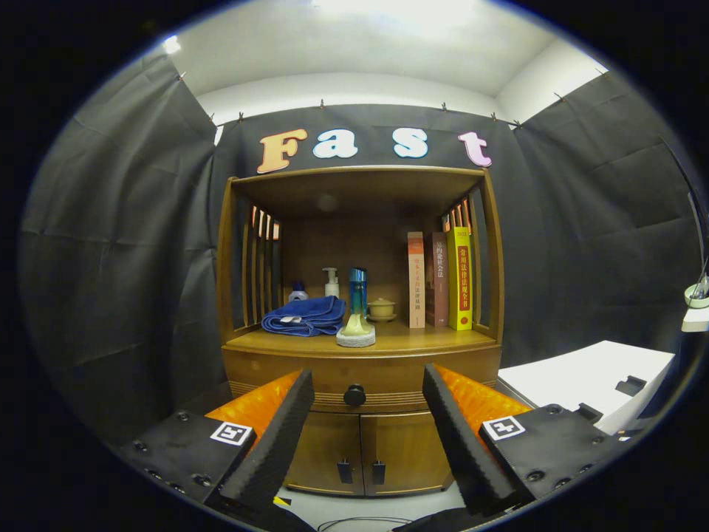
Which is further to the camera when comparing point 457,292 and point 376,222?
point 376,222

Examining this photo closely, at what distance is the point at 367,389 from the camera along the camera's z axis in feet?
1.299

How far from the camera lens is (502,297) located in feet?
1.306

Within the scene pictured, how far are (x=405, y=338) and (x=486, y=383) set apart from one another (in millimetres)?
213

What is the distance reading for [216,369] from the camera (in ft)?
3.331

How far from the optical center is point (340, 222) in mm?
829

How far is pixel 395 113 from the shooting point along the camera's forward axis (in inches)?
46.69

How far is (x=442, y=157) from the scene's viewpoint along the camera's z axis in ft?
3.607

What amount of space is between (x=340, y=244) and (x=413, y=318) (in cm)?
38.2

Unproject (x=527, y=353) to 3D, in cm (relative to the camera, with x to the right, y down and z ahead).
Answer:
(88.5, 50.6, 92.6)

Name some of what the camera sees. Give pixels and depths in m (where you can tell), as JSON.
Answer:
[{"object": "countertop", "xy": [430, 341], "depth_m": 0.460}, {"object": "folded blue towel", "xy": [305, 316], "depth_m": 0.561}, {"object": "white pump bottle", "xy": [331, 284], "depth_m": 0.768}, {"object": "wooden cabinet", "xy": [360, 355], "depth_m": 0.415}, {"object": "white table", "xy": [586, 380]}, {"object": "small lidded pot", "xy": [382, 308], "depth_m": 0.701}]

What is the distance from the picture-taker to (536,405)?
11.13 inches

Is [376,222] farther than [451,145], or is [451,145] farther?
[451,145]

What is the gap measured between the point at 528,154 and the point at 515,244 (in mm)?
733

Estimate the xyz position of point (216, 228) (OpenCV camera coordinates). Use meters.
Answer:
(-0.730, -0.233, 1.122)

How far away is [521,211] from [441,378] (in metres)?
1.276

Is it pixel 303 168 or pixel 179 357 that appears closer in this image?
pixel 179 357

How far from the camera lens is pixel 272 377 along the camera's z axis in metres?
0.405
